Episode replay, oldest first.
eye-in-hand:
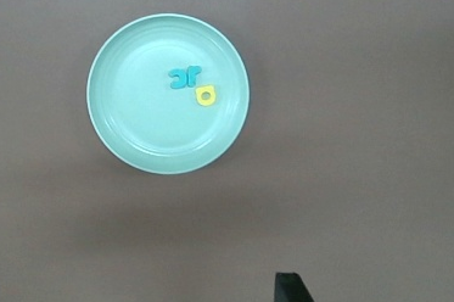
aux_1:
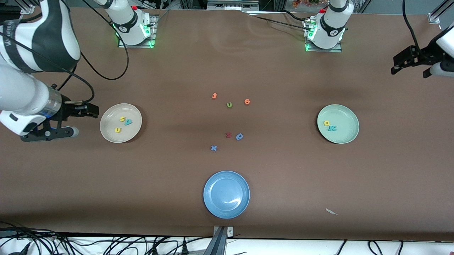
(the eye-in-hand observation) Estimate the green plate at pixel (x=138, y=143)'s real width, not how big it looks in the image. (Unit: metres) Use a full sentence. The width across the green plate at pixel (x=138, y=143) works out to 0.199 m.
